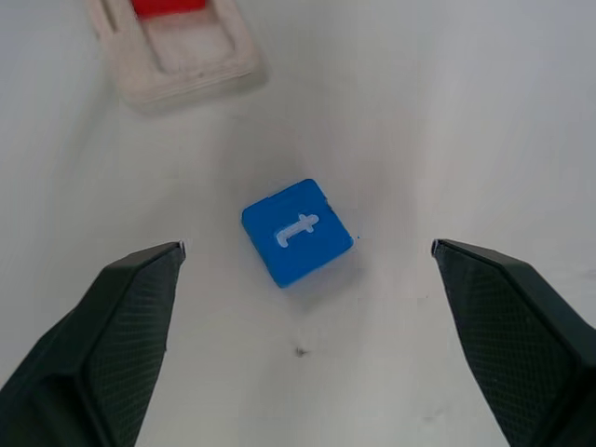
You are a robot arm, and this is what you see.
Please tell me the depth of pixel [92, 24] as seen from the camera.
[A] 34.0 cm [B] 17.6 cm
B
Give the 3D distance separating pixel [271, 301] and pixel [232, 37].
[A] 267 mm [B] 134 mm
B
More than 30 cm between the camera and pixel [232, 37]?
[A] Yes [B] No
B
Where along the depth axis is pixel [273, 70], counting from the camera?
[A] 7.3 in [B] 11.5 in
A
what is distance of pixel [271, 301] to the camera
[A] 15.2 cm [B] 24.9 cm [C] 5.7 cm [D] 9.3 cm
A
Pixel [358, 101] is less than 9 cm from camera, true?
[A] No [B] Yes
A
